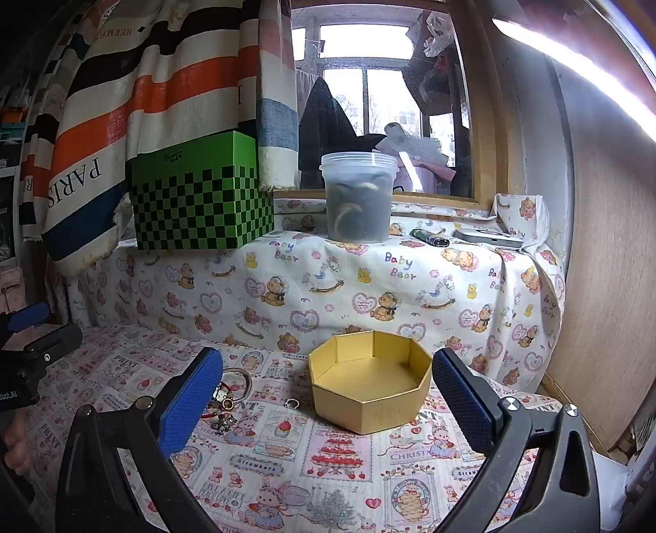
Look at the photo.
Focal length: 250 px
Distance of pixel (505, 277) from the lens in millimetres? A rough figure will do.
Approximately 244 mm.
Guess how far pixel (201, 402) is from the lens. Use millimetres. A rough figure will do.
About 80 mm.
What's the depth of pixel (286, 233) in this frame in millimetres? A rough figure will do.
It's 331 mm away.
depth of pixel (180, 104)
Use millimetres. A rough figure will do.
It's 291 mm away.
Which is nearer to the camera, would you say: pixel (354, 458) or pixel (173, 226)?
I'd say pixel (354, 458).
